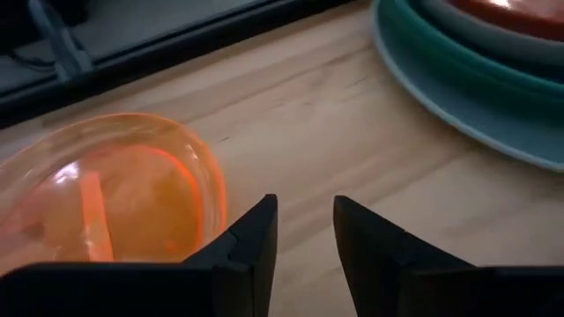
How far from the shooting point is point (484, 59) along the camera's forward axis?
15.7cm

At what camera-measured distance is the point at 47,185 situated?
182 mm

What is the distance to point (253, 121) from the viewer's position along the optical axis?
7.87 inches

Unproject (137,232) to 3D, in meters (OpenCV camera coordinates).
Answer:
(-0.084, 0.041, 0.162)

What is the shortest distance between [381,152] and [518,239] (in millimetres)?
84

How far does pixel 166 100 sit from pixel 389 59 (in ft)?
0.54

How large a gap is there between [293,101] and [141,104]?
4.54 inches

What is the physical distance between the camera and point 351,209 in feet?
0.30

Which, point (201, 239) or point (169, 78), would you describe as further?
point (169, 78)

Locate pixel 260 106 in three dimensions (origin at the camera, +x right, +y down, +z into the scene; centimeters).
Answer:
(-1.7, -4.0, 20.7)

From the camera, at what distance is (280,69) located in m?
0.23

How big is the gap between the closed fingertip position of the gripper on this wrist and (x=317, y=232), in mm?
52

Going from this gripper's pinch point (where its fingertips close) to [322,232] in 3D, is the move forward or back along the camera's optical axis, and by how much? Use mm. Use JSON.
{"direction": "forward", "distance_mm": 47}

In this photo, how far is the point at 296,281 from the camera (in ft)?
0.47

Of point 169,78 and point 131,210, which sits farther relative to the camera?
point 169,78

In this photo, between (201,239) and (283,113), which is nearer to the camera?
(201,239)

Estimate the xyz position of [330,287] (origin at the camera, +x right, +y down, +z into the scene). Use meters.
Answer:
(0.023, 0.063, 0.142)

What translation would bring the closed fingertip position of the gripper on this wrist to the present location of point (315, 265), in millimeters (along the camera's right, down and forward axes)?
(6, 35, 38)

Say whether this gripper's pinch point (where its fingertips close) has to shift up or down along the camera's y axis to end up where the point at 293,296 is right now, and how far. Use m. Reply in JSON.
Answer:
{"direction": "down", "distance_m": 0.048}

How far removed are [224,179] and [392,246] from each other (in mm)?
127

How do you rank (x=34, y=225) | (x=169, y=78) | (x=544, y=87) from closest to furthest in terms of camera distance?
(x=544, y=87), (x=34, y=225), (x=169, y=78)

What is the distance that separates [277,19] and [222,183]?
167 mm

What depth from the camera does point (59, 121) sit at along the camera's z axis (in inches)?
8.30

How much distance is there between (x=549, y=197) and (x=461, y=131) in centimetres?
5.8

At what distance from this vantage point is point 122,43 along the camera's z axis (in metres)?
0.24

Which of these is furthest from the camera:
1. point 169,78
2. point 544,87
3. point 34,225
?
point 169,78

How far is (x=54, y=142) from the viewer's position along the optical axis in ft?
0.65
